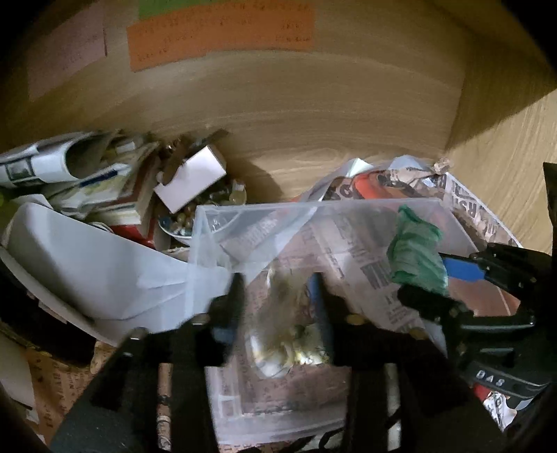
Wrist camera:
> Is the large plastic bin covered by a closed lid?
No, it is open.
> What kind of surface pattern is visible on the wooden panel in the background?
The wooden panel displays a visible wood grain.
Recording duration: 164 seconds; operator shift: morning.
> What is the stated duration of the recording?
The stated duration of the recording is 164 seconds.
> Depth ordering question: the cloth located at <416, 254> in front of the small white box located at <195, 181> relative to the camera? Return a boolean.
True
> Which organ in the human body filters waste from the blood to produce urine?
The kidney filters waste from the blood to produce urine.
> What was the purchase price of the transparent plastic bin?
The photo cannot show that.
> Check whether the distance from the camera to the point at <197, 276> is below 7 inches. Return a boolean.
True
